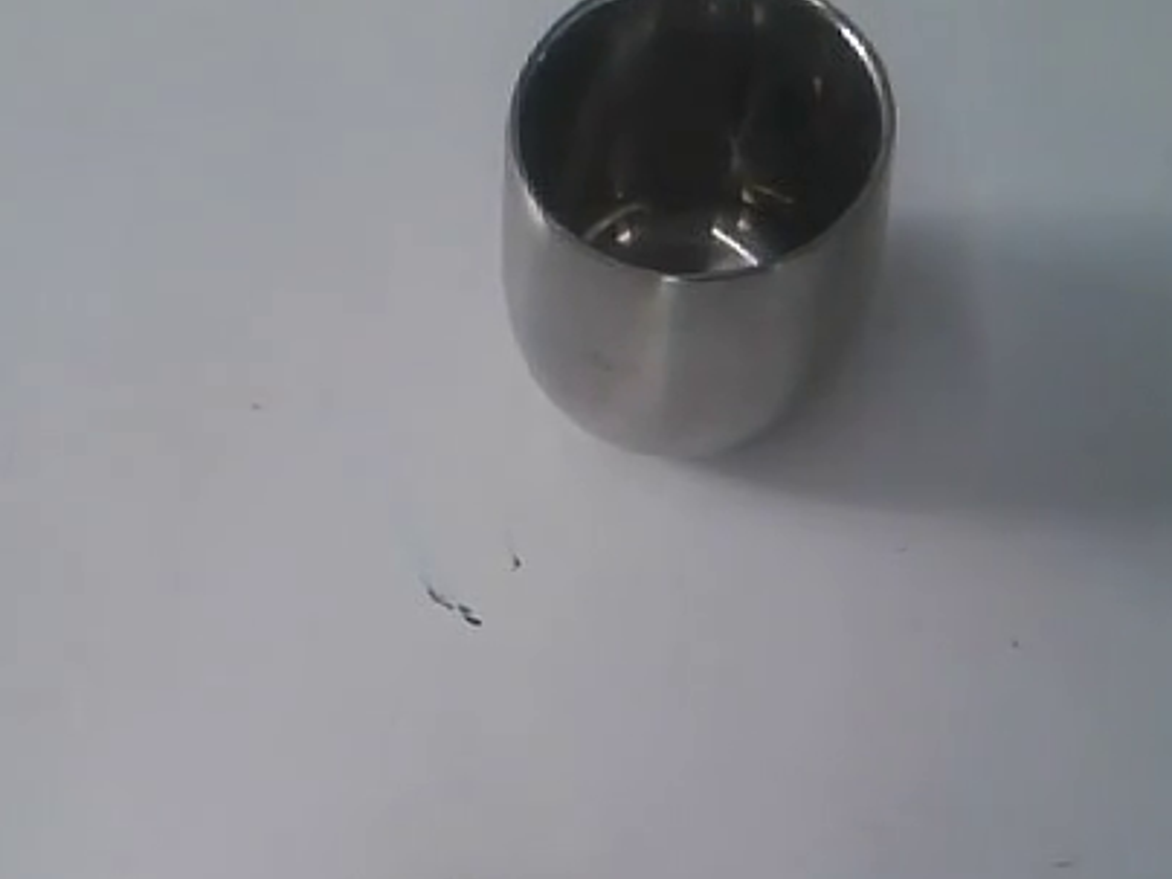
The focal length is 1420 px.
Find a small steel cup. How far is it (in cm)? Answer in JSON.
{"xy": [697, 134], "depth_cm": 29.8}
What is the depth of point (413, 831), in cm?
29.0
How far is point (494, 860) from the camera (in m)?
0.286
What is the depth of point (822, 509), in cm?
31.0
